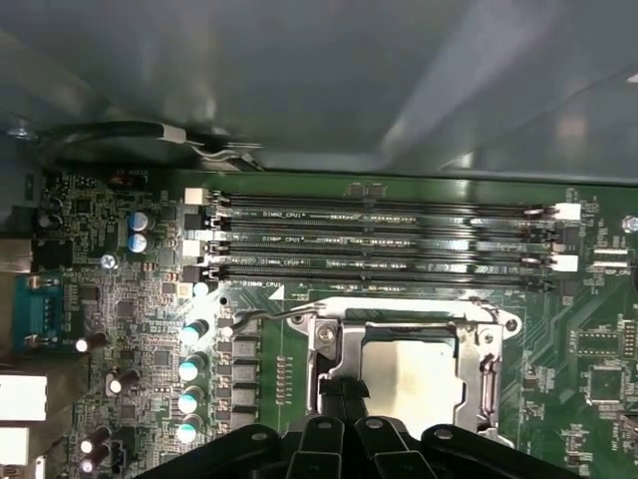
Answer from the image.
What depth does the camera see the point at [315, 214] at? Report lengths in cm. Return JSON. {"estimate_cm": 17.2}
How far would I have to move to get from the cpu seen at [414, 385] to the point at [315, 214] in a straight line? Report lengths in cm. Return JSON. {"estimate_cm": 8.5}
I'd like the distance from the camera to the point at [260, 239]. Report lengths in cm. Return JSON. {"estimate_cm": 17.2}
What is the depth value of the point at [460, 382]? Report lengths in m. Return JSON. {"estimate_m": 0.169}
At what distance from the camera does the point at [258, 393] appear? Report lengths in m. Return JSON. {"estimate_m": 0.175}
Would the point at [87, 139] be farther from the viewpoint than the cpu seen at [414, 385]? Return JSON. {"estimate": false}
